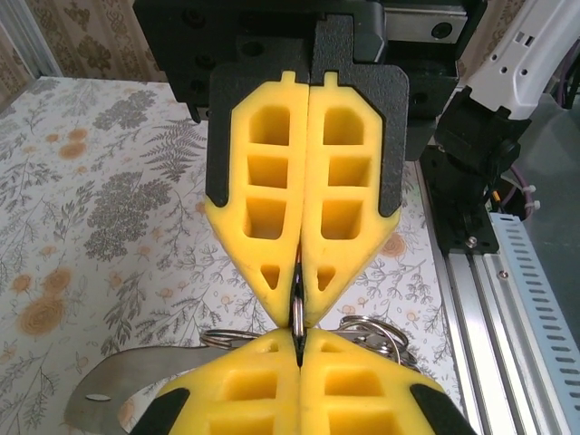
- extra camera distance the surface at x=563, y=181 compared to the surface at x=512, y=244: 0.073 meters.
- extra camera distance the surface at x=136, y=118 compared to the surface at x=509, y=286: 0.200 meters.
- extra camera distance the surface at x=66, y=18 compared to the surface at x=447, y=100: 0.537 meters.
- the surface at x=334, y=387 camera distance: 0.073 meters.
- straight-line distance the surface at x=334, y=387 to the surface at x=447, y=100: 0.106 meters.
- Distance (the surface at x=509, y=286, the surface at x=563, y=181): 0.229 meters.
